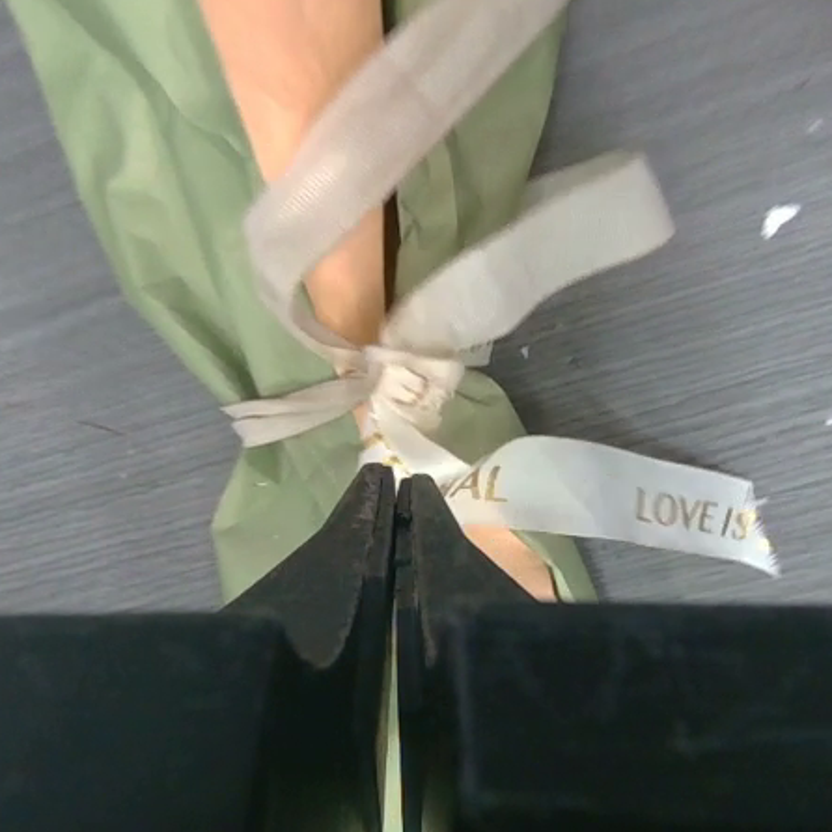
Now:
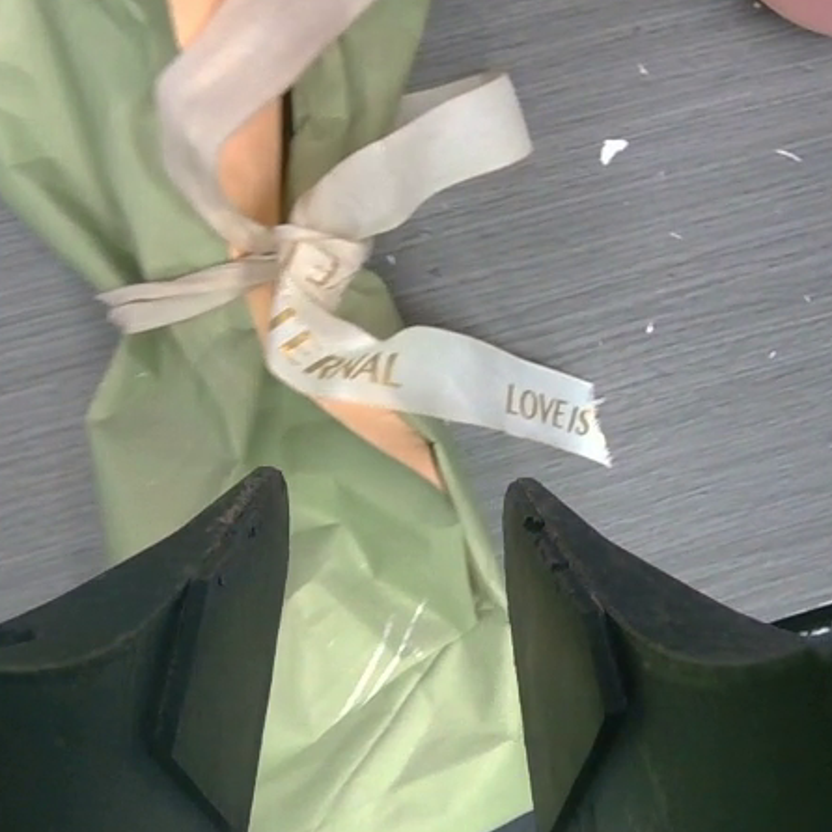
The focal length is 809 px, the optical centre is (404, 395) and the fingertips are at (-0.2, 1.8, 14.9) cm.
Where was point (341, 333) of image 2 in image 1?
[429, 457]
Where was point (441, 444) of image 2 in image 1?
[557, 567]
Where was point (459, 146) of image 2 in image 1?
[578, 242]
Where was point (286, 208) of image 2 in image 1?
[379, 326]
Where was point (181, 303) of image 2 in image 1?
[290, 419]
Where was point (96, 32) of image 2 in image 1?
[206, 163]
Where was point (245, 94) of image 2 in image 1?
[323, 224]
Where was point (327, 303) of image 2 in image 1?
[421, 423]
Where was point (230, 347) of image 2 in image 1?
[339, 462]
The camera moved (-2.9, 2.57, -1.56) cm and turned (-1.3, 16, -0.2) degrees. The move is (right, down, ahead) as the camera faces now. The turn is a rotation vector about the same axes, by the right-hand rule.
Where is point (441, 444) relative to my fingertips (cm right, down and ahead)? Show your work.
Match in image 1: (557, 567)
Lens distortion: small
Without the rotation = (557, 567) rotated by (1.3, -16, 0.2) degrees = (328, 546)
Shift in x = 328 − 441 = -113 px
Pixels from centre = 328 − 404 = -76 px
Depth = (focal length × move right − pixels from centre × move ahead) / shift = (809 × (-2.9) − (-76) × (-1.56)) / (-113) = (-2346.1 − 118.56) / (-113) = -2464.66 / (-113) = 21.8 cm
Right of the camera = (x − centre x) × depth / focal length = (441 − 404) × 21.8 / 809 = 1.0 cm
Down from the camera = (y − centre y) × depth / focal length = (444 − 395) × 21.8 / 809 = 1.3 cm
Offset = (right, down, depth) − fingertips = (1.0, 1.3, 21.8) − (-0.2, 1.8, 14.9) = (1.2, -0.5, 6.9) cm
Between the fingers? no
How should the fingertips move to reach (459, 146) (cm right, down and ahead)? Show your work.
Match in image 1: (578, 242)
Lens distortion: small
Without the rotation = (578, 242) rotated by (1.3, -16, 0.2) degrees = (350, 226)
Shift in x = 350 − 459 = -109 px
Pixels from centre = 350 − 404 = -54 px
Depth = (focal length × move right − pixels from centre × move ahead) / shift = (809 × (-2.9) − (-54) × (-1.56)) / (-109) = (-2346.1 − 84.24) / (-109) = -2430.34 / (-109) = 22.3 cm
Right of the camera = (x − centre x) × depth / focal length = (459 − 404) × 22.3 / 809 = 1.5 cm
Down from the camera = (y − centre y) × depth / focal length = (146 − 395) × 22.3 / 809 = -6.9 cm
Offset = (right, down, depth) − fingertips = (1.5, -6.9, 22.3) − (-0.2, 1.8, 14.9) = (1.7, -8.7, 7.4) cm
Between the fingers? no
